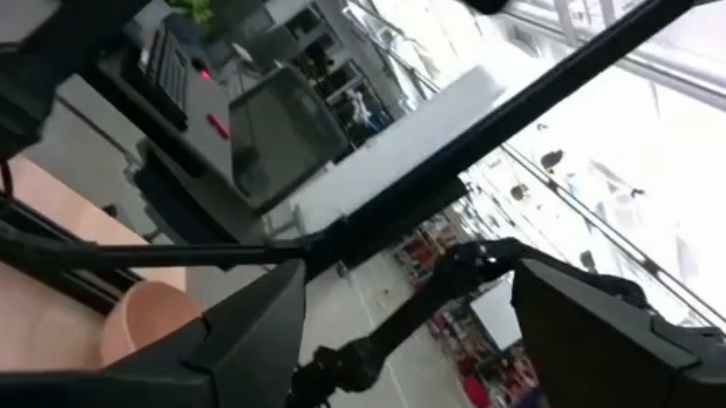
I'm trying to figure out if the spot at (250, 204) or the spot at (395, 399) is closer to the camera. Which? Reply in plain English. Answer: Pretty sure it's the spot at (250, 204).
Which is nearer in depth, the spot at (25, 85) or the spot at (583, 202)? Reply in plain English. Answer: The spot at (25, 85) is the nearer one.
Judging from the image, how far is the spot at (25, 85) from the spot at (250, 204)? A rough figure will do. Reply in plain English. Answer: I get 1.6 metres.
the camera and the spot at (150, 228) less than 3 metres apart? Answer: yep
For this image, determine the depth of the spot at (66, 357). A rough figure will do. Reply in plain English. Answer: Somewhere near 0.5 metres.
